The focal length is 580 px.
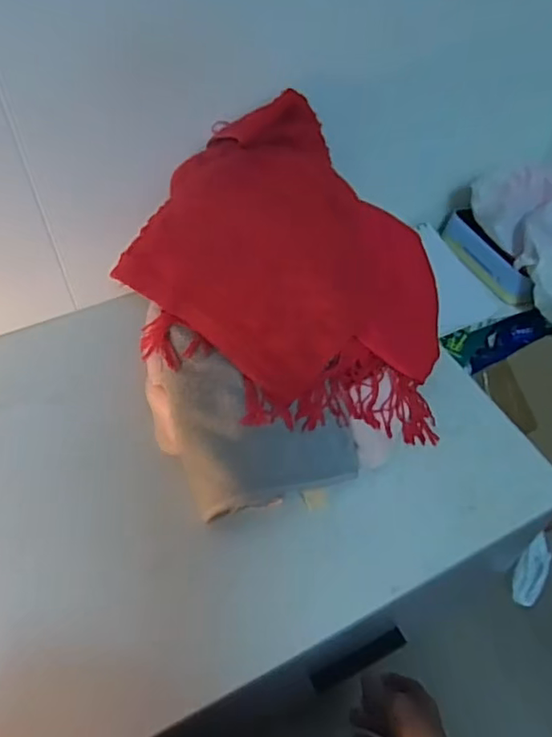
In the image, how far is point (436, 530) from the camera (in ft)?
1.94

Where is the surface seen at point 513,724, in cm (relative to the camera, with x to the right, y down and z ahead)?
(32.7, 49.1, 80.1)

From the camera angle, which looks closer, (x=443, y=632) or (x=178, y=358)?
(x=178, y=358)

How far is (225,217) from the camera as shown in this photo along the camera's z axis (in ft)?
1.97

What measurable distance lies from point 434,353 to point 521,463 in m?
0.15

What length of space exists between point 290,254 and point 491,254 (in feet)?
1.40

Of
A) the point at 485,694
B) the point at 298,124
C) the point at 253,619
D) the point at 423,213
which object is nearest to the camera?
the point at 253,619

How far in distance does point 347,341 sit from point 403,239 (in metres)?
0.14

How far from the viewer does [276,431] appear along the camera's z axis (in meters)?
0.60

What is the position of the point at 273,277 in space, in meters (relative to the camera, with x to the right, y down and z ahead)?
(-0.003, -0.094, 0.598)

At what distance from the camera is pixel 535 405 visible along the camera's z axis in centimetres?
85.9

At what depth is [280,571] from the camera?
0.56 m

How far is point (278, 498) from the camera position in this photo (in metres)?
0.59

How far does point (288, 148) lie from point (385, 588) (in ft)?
1.57

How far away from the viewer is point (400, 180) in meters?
1.00

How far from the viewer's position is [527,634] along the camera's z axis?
0.86 m

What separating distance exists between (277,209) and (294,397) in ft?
0.65

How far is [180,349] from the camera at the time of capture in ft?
2.03

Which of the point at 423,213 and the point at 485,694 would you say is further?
the point at 423,213

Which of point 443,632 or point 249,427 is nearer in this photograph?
point 249,427

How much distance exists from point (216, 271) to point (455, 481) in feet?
1.11

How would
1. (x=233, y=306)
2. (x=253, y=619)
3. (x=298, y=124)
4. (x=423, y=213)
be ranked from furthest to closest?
(x=423, y=213) → (x=298, y=124) → (x=233, y=306) → (x=253, y=619)

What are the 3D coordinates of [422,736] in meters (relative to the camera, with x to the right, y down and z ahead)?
(0.132, 0.332, 0.523)
